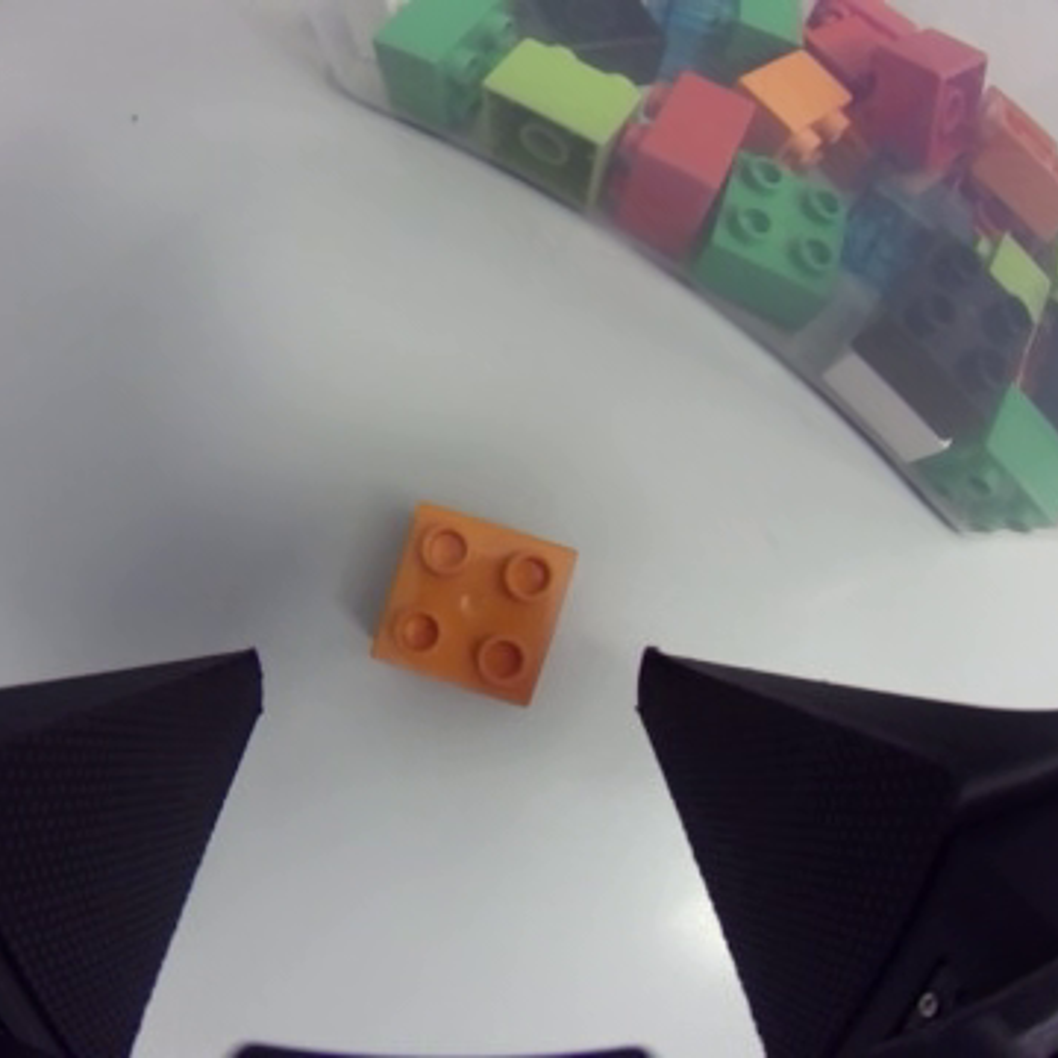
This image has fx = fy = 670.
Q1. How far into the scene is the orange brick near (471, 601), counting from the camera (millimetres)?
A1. about 123 millimetres

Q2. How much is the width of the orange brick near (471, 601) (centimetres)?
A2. about 3.2 centimetres

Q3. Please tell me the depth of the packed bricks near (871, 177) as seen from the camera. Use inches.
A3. about 3.1 inches

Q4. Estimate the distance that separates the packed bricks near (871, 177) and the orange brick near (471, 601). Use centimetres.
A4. about 10.1 centimetres

